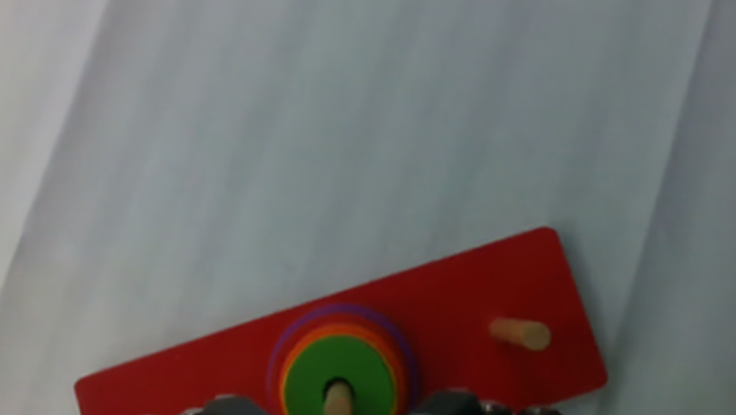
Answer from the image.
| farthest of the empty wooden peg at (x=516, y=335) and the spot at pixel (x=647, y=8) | the spot at pixel (x=647, y=8) |
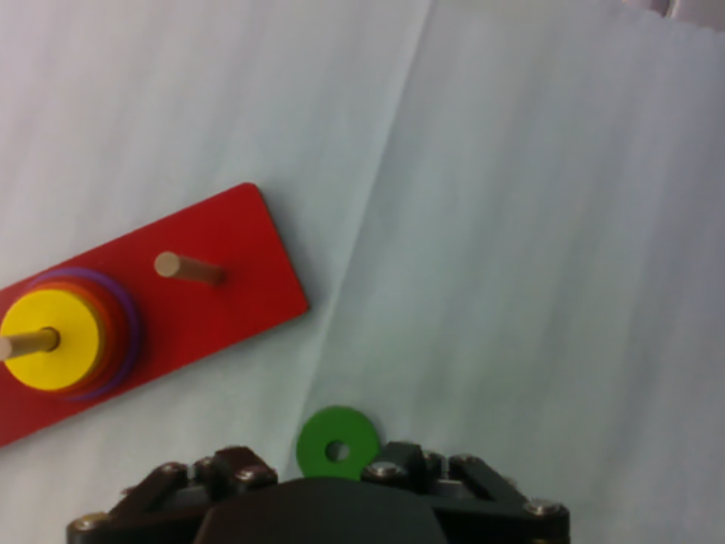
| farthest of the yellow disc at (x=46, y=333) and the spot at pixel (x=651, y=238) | the spot at pixel (x=651, y=238) |
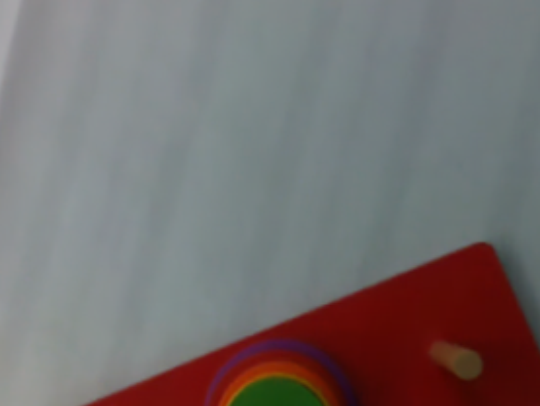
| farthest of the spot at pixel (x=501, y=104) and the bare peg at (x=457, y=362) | the spot at pixel (x=501, y=104) |
